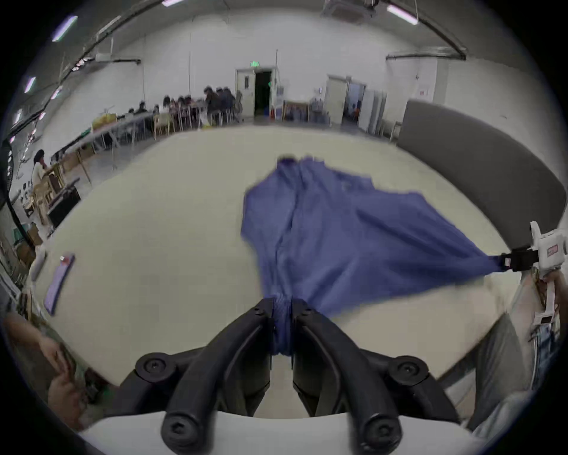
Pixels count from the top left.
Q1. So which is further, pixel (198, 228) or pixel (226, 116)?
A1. Pixel (226, 116)

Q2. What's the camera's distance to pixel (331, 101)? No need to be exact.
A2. 550 centimetres

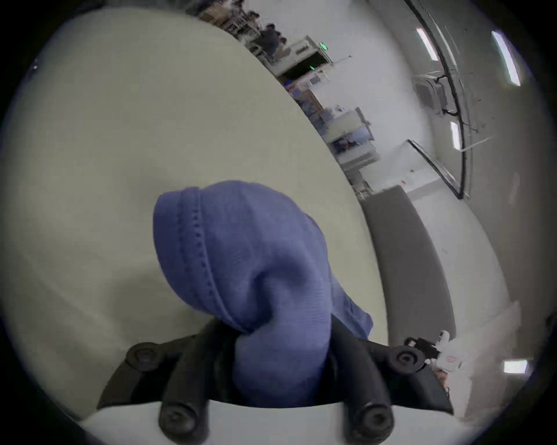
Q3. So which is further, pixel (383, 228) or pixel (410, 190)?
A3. Pixel (410, 190)

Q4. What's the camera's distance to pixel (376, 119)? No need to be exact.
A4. 542 centimetres

